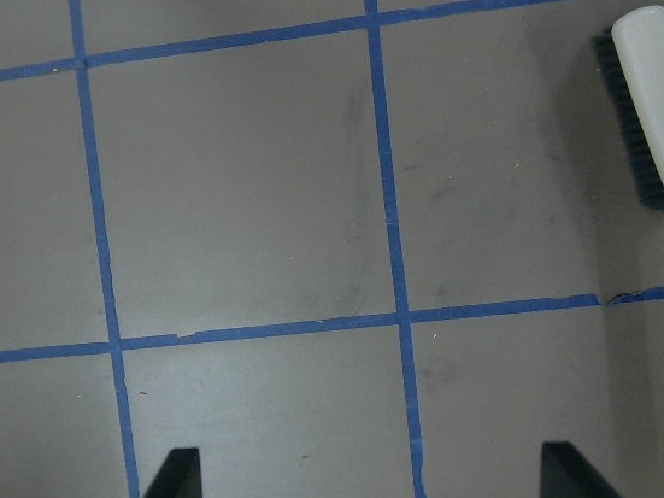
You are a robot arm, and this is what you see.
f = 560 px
Query: How far forward, along the gripper's axis, is the brush handle near x=659, y=86 from the tips of the jaws?
[A] 425mm
[B] 1425mm
[C] 232mm
[D] 778mm
Result: C
Query: how far left right up down to get on the brush handle near x=659, y=86
[A] right: 214mm and down: 153mm
[B] left: 214mm and up: 153mm
[C] left: 214mm and down: 153mm
[D] right: 214mm and up: 153mm
Result: D
